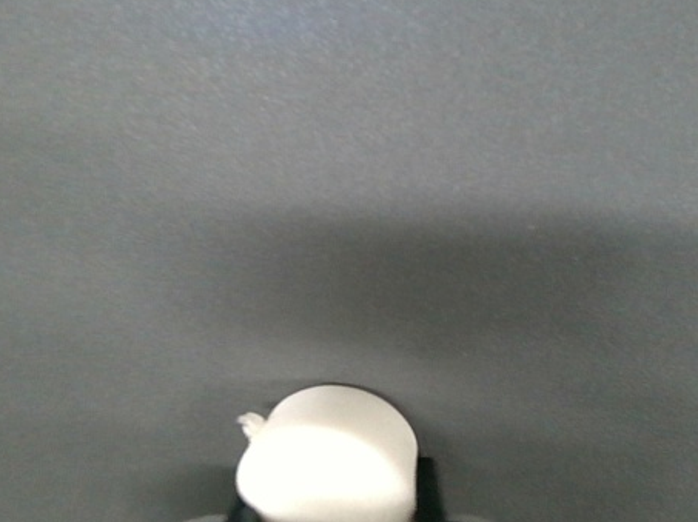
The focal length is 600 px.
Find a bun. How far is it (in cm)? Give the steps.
Location: (328, 487)
Edges: (261, 519), (413, 519)
Span in pixels = 413 - 261 = 152 px
Physical span ≈ 3.3 cm
Depth = focal length * physical span / span in pixels = 600 * 3.3 / 152 = 13.0 cm
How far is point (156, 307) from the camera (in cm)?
14.9
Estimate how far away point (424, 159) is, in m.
0.139
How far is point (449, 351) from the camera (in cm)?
15.0
